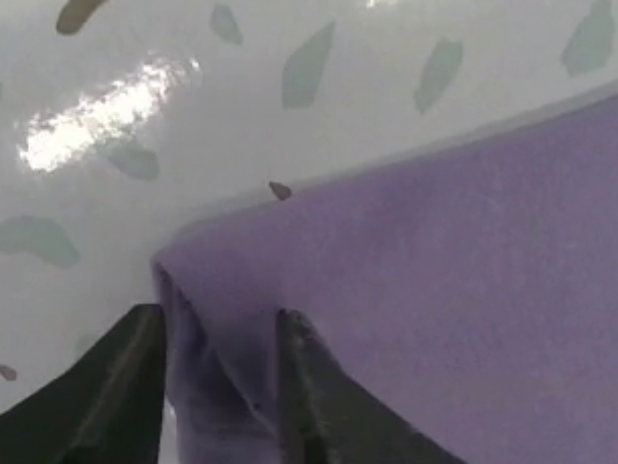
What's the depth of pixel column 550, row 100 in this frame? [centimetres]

15.9

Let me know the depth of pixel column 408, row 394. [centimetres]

17.3

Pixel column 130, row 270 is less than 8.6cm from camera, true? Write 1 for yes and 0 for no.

0

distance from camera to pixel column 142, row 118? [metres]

0.158

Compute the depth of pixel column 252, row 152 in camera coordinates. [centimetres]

16.0

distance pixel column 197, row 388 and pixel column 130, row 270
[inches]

1.2

